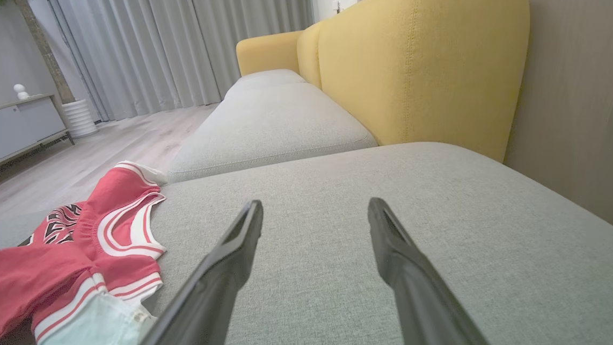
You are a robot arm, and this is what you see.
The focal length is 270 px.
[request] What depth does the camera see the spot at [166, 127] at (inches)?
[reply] 105.6
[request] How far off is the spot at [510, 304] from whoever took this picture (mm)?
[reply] 189
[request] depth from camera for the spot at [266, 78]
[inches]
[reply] 81.6
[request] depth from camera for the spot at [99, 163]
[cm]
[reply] 192.3
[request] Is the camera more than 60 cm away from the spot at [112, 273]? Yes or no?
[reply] No
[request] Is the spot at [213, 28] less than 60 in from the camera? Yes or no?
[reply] No
